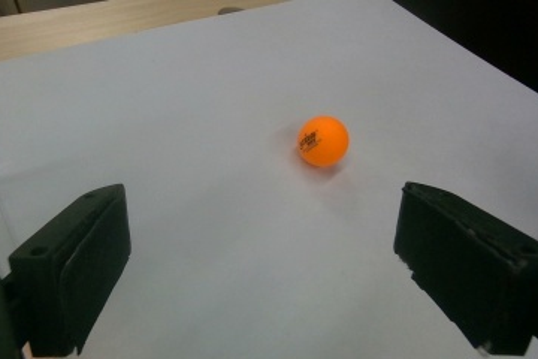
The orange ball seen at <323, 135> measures 3.9 cm across.
